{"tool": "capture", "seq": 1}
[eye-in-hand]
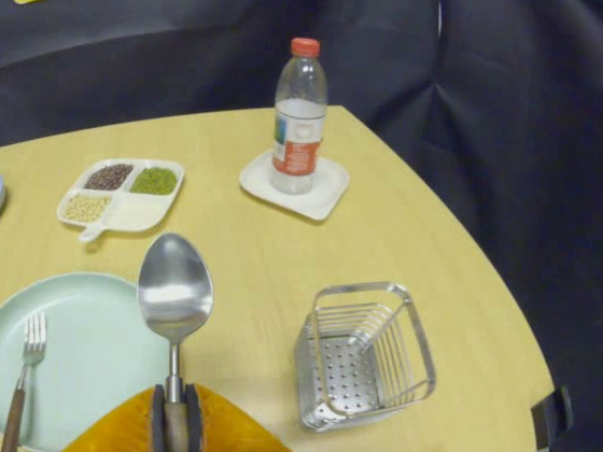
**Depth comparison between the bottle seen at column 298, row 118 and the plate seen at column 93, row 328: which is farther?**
bottle

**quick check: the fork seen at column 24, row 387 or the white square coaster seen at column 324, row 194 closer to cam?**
fork

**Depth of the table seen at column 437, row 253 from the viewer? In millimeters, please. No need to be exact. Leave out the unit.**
421

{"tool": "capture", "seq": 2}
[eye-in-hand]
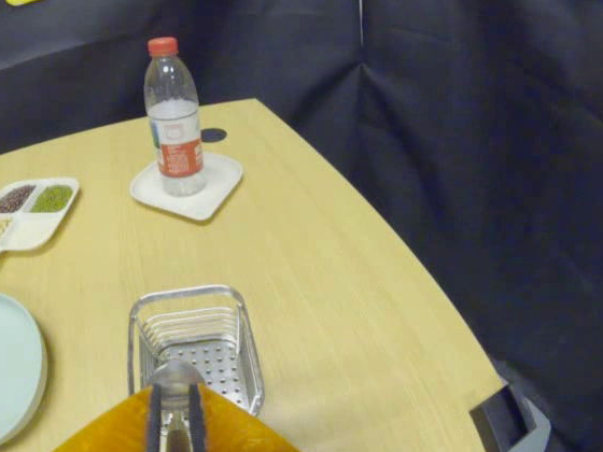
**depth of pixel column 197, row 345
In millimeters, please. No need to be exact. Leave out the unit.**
268

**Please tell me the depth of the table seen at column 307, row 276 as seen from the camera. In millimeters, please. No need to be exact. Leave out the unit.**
352

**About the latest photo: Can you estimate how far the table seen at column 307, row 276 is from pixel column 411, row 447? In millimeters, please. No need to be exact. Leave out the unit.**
220

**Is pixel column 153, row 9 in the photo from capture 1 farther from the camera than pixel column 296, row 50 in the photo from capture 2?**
No.

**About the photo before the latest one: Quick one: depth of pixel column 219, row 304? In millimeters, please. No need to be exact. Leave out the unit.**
318

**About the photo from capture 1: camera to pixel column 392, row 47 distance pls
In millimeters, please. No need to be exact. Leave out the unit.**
793

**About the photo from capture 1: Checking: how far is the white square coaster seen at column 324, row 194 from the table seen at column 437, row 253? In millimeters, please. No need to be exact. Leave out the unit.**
177

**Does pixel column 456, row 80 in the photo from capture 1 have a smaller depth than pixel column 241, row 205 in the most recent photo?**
No.

